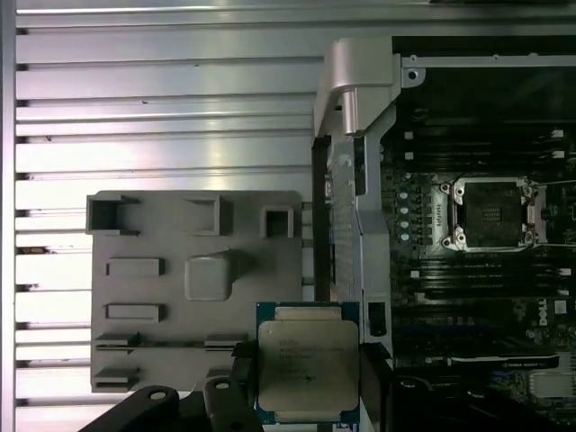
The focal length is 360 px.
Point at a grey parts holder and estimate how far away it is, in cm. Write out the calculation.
Pixel: (178, 283)
Edges: (92, 291), (301, 287)
Span in the image = √((301 - 92)² + (291 - 287)²) = 209 px
True span ≈ 21.7 cm
Distance = focal length · true span / span in the image = 360 · 21.7 / 209 = 37.4 cm
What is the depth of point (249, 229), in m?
0.372
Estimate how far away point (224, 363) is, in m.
0.365
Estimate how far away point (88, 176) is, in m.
0.379
